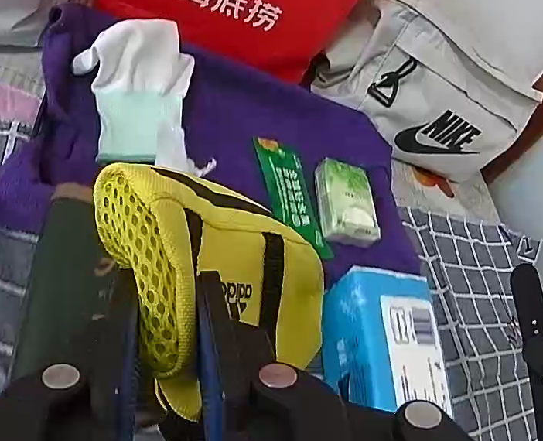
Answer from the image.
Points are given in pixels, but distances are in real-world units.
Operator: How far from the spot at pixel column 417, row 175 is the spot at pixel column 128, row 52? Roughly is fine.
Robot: 41 centimeters.
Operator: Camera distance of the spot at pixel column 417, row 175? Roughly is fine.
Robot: 60 centimeters.
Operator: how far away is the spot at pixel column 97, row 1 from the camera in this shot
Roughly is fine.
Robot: 37 centimeters.
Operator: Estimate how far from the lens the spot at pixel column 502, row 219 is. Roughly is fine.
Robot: 81 centimeters.
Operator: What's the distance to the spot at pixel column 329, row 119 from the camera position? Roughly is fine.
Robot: 50 centimeters.
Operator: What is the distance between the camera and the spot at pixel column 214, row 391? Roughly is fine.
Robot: 8 centimeters.
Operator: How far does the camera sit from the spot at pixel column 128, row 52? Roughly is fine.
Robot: 33 centimeters.
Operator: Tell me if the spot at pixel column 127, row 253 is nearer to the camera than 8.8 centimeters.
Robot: No.
